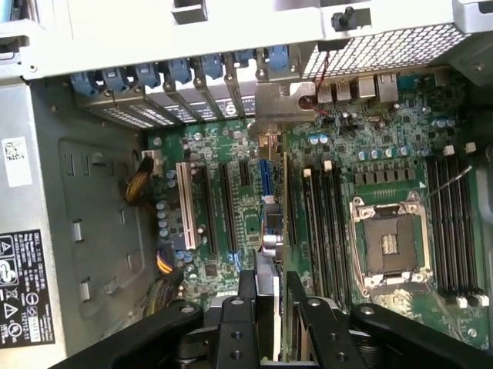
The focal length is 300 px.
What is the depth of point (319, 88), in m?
0.28
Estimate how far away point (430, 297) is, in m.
0.30
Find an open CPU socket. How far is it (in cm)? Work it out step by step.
Pixel: (389, 241)
Edges: (386, 204), (394, 285)
Span in the image = √((394 − 386)² + (285 − 204)²) = 81 px
Physical span ≈ 8.1 cm
Distance = focal length × physical span / span in the image = 300 × 8.1 / 81 = 30.0 cm
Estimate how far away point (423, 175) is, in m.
0.30
